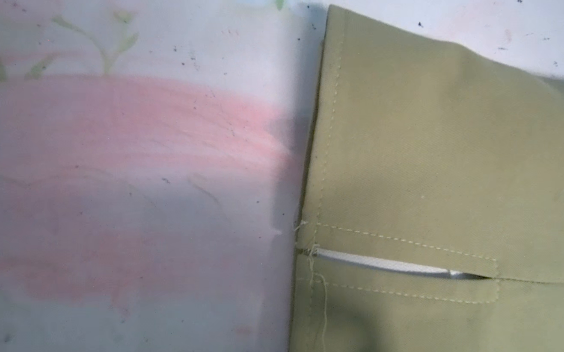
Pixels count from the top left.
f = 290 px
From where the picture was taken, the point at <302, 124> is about 12.1 centimetres away.
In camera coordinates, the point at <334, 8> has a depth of 13.5 centimetres.
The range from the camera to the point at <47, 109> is 11.0 centimetres.
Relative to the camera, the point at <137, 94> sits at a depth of 11.6 centimetres.
